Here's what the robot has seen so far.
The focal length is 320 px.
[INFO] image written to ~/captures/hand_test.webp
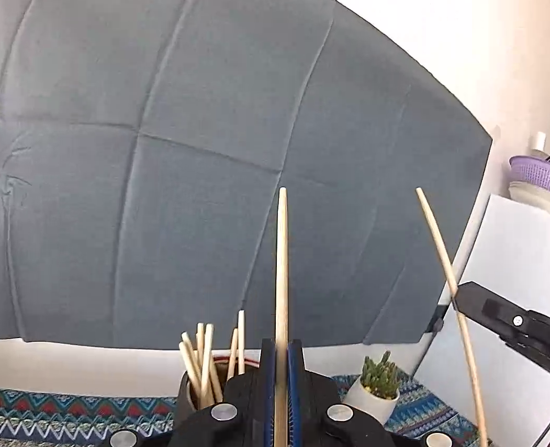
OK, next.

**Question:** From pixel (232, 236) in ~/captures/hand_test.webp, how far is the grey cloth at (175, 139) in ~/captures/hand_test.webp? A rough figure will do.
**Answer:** The 3D distance between pixel (232, 236) in ~/captures/hand_test.webp and the grey cloth at (175, 139) in ~/captures/hand_test.webp comes to 16 centimetres.

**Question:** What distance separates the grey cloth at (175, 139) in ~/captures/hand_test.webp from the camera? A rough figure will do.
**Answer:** The grey cloth at (175, 139) in ~/captures/hand_test.webp lies at roughly 39 centimetres from the camera.

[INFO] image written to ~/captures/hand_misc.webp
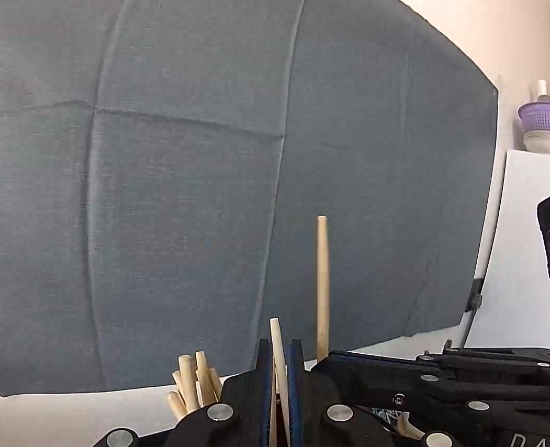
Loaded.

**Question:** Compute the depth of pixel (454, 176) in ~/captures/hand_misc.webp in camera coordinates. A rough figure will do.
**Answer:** The camera depth at pixel (454, 176) in ~/captures/hand_misc.webp is 57 centimetres.

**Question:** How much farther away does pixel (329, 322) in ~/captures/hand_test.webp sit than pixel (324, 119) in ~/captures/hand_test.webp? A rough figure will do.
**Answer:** With pixel (324, 119) in ~/captures/hand_test.webp set to zero depth, pixel (329, 322) in ~/captures/hand_test.webp sits at 13 centimetres.

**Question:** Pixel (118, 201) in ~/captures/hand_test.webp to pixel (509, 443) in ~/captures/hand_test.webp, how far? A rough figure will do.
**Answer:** The distance of pixel (118, 201) in ~/captures/hand_test.webp from pixel (509, 443) in ~/captures/hand_test.webp is about 104 centimetres.

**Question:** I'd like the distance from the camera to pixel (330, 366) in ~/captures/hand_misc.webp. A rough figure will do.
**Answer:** Along the camera's viewing axis, pixel (330, 366) in ~/captures/hand_misc.webp is 12 centimetres out.

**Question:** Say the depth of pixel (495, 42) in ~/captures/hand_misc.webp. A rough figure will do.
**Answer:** In camera coordinates, pixel (495, 42) in ~/captures/hand_misc.webp has a depth of 61 centimetres.

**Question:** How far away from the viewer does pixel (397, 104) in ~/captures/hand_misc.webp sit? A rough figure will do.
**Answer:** The camera is separated from pixel (397, 104) in ~/captures/hand_misc.webp by 45 centimetres.

